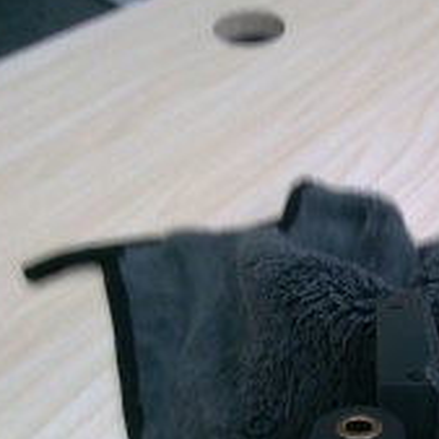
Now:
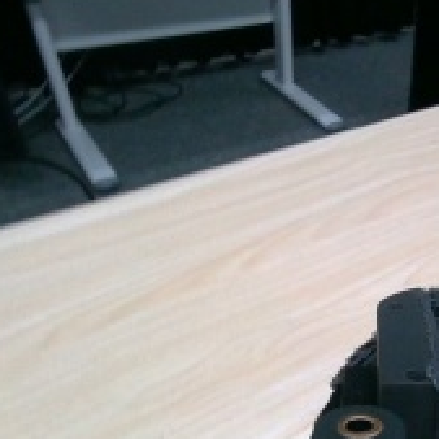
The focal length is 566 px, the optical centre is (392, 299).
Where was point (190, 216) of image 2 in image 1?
out of view
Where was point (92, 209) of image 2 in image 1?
out of view
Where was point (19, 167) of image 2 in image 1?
out of view
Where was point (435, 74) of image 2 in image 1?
out of view
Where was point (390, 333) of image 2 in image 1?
on the gripper
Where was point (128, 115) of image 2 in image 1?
out of view
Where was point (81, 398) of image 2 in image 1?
out of view
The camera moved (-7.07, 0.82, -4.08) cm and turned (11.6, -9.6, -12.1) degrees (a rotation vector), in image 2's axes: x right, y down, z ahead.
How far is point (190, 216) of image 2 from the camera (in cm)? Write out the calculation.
Match in image 1: out of view, so can't triangulate
Depth ≈ 37.8 cm
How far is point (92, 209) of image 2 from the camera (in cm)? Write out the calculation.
Match in image 1: out of view, so can't triangulate
Depth ≈ 37.6 cm
